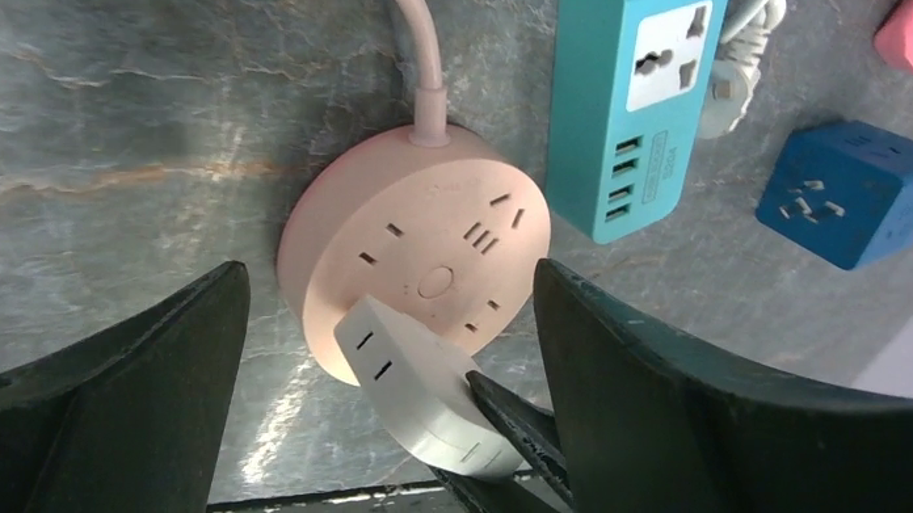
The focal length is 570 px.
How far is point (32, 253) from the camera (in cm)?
16.3
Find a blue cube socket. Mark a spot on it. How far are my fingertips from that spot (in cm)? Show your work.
Where the fingertips would meet: at (388, 271), depth ≈ 14.9 cm
Blue cube socket: at (852, 197), depth ≈ 29.4 cm
Ahead = object depth − fingertip depth = 29.4 − 14.9 = 14.5 cm
Right of the fingertips ≈ 24.1 cm
Down from the fingertips ≈ -2.0 cm
Straight-line distance = √(ahead² + right² + down²) = √(14.5² + 24.1² + (-2.0)²) = 28.2 cm
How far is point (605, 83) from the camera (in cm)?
19.3
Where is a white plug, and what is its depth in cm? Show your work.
Position in the image: (408, 365)
Opposite edges: (368, 296), (482, 478)
Apparent size = √((482 − 368)² + (478 − 296)²) = 215 px
Physical size ≈ 6.1 cm
Depth = focal length × physical size ÷ apparent size = 570 × 6.1 ÷ 215 = 16.2 cm
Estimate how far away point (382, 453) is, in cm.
29.7
